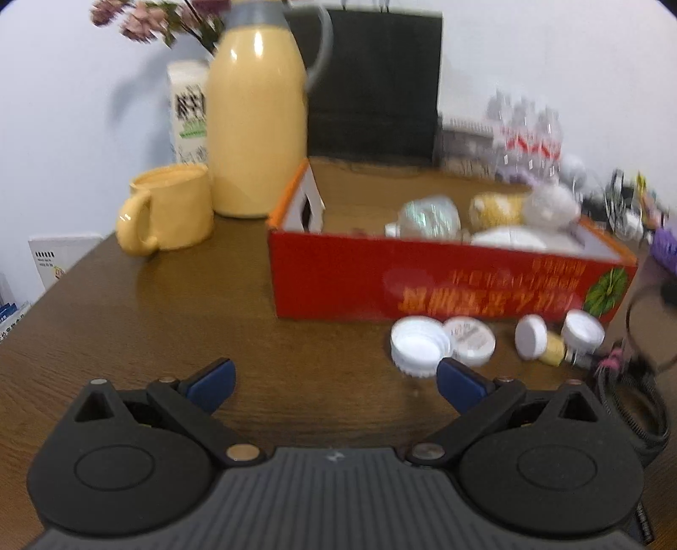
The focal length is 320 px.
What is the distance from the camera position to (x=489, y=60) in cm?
46.9

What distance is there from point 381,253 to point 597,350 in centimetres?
21.2

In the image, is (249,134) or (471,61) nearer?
(249,134)

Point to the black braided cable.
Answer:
(635,402)

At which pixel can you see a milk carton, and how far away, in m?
(188, 114), 0.401 m

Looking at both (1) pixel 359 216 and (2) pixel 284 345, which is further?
(1) pixel 359 216

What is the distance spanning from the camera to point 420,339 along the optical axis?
194mm

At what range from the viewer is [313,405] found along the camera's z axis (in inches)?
6.57

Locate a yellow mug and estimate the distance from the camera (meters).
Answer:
(169, 212), 0.293 meters

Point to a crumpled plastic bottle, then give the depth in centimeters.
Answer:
(430, 218), 28.2 centimeters

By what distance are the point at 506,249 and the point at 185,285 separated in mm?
258

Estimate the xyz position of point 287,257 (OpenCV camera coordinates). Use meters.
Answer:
(-0.031, -0.016, 0.196)

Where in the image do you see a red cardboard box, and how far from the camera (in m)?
(423, 288), 0.207 m

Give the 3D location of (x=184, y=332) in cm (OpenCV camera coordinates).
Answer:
(-11.1, 3.6, 20.9)

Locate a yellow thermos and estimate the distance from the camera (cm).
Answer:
(258, 127), 33.7 cm

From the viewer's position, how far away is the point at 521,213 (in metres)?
0.31

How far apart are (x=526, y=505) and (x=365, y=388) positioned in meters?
0.14

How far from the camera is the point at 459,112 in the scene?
0.54 m

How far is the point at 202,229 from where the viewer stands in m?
0.33

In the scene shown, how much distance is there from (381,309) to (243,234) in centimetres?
20.6

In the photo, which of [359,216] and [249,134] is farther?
[359,216]

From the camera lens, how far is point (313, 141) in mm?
489

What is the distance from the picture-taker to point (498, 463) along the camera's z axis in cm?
4.9
